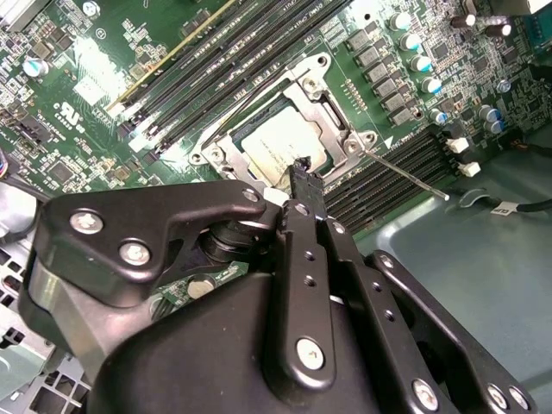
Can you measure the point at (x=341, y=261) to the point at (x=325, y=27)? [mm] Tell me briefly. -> Around 138 mm, point to point.
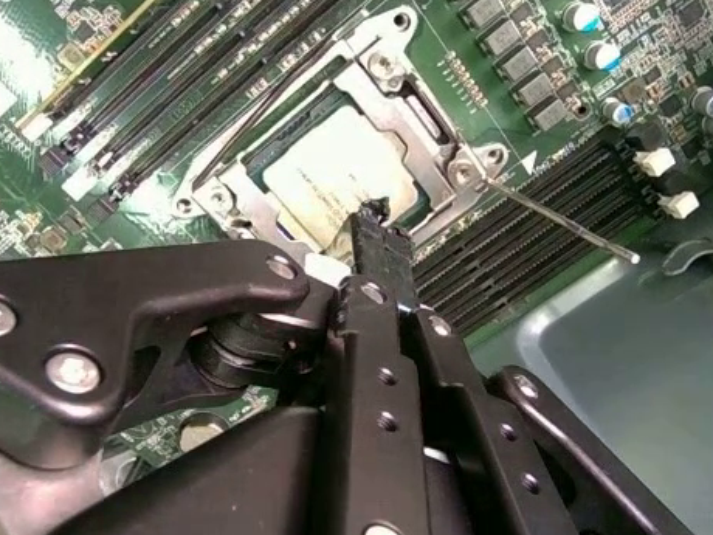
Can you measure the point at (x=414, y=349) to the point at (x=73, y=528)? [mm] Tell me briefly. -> Around 74 mm, point to point.
